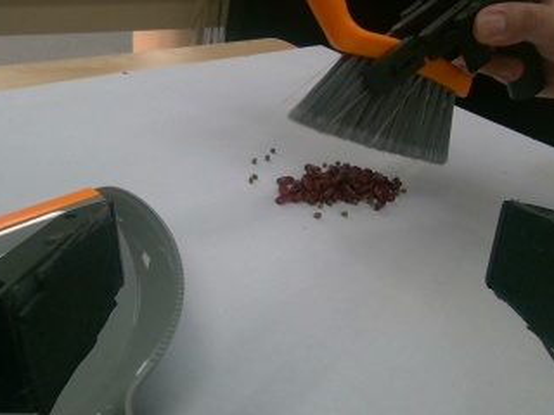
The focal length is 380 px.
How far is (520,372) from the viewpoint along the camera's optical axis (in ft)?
0.718

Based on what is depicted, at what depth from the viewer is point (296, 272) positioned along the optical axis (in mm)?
240

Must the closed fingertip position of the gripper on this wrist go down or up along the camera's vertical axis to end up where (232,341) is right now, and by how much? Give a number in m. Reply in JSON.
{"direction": "down", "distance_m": 0.067}

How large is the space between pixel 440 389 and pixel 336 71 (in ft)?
0.682

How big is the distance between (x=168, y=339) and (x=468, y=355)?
17.3 cm

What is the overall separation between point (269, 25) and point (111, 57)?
105.1cm

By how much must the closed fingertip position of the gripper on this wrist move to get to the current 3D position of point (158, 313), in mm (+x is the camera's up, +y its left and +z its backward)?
(-47, 61, -61)

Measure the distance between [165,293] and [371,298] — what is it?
129 millimetres

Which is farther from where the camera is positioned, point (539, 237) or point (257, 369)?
point (257, 369)

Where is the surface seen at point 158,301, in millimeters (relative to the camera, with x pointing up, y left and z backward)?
(-46, 58, -180)

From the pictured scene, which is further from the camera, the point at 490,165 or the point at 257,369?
the point at 490,165

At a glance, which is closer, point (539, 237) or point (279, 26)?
point (539, 237)

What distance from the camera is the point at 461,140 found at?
1.591 feet

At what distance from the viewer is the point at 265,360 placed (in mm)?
188

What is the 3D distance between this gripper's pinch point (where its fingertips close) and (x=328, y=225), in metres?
0.177

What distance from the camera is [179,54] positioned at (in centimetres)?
53.0

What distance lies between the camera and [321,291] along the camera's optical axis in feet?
0.764

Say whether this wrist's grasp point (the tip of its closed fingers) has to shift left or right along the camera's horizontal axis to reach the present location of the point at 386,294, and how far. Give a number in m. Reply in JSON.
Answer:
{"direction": "right", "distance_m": 0.064}

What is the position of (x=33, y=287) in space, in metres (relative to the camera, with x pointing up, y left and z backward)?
(-0.013, 0.041, -0.061)

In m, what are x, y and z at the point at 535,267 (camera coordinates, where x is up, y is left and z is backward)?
(-0.013, -0.054, -0.080)

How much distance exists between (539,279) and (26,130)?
345 millimetres

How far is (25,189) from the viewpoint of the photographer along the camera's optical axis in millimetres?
243

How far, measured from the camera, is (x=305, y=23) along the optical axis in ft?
4.104

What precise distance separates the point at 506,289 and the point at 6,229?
0.241 metres

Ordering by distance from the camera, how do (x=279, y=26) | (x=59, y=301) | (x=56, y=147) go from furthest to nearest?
1. (x=279, y=26)
2. (x=56, y=147)
3. (x=59, y=301)

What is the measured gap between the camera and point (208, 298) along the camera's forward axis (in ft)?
0.689

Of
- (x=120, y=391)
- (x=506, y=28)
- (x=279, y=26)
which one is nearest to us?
(x=120, y=391)
